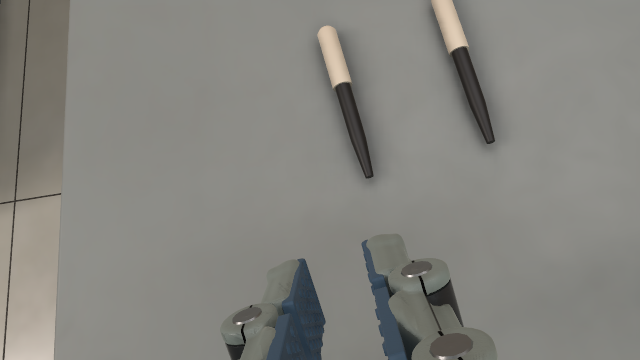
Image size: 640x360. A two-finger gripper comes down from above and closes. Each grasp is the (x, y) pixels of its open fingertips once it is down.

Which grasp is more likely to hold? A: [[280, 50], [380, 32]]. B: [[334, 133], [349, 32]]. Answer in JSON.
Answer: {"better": "A", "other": "slips"}

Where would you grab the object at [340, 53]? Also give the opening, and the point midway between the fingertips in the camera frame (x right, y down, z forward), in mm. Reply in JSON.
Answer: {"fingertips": [[318, 113], [378, 94]], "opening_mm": 32, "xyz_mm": [14, -38, 280]}

